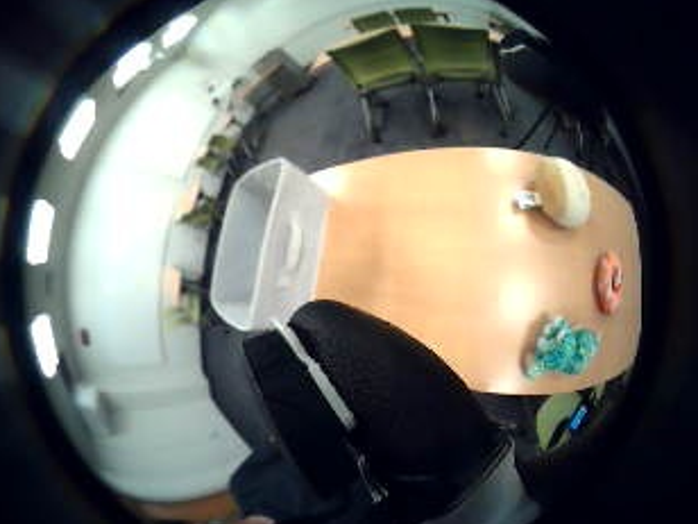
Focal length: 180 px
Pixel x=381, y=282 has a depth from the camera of 14.2 inches.
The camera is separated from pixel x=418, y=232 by 13.6 inches.
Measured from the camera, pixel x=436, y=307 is 12.4 inches away.
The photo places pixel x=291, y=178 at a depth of 12.7 inches.
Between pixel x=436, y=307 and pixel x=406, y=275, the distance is 3.2 inches.
